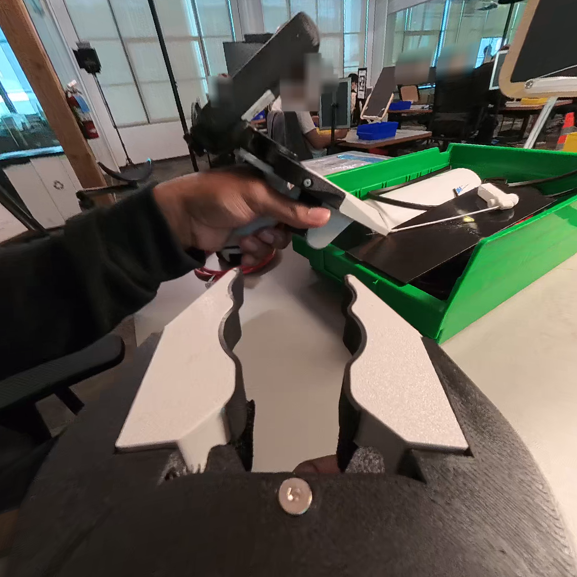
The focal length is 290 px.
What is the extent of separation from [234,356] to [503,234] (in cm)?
18.3

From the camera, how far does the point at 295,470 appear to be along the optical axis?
0.547ft

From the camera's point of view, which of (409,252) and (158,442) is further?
(409,252)

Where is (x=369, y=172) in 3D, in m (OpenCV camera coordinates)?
(0.103, -0.147, 0.368)

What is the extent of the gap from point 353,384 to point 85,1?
705.0cm

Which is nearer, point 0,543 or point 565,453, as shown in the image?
point 565,453

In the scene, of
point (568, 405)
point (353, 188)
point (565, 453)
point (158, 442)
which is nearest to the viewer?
point (158, 442)

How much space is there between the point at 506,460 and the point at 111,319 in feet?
0.953

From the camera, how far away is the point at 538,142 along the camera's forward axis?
12.139 feet

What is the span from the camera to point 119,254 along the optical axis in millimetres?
245

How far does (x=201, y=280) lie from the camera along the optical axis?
14.53 inches

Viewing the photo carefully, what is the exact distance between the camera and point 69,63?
4.424 m

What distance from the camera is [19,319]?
0.786ft

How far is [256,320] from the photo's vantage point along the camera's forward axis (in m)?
0.291

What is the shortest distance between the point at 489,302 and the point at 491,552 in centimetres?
25.1

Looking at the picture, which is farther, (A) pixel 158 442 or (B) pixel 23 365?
(B) pixel 23 365

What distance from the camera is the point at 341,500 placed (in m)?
0.049

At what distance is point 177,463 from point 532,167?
47.9 centimetres

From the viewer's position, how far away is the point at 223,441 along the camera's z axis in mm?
71

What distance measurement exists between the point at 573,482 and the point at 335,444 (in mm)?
129

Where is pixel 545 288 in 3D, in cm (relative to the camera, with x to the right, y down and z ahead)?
(26.4, 0.1, 28.7)

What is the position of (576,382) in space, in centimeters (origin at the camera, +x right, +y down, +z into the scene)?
(20.5, 6.8, 19.6)

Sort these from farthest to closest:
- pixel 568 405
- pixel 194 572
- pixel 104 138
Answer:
1. pixel 104 138
2. pixel 568 405
3. pixel 194 572
